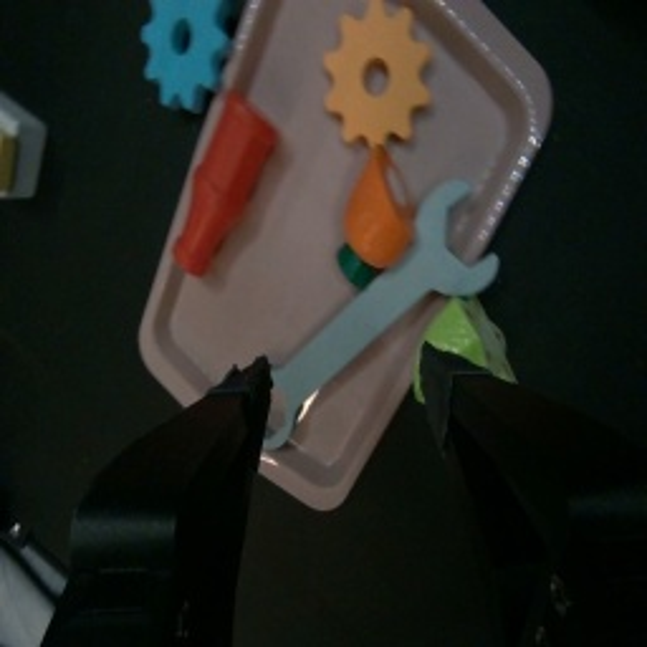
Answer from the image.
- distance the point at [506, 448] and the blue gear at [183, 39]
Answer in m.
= 0.279
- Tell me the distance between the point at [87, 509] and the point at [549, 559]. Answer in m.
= 0.087
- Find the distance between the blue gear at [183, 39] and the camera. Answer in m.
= 0.267
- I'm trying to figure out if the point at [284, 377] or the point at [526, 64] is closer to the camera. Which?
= point at [526, 64]
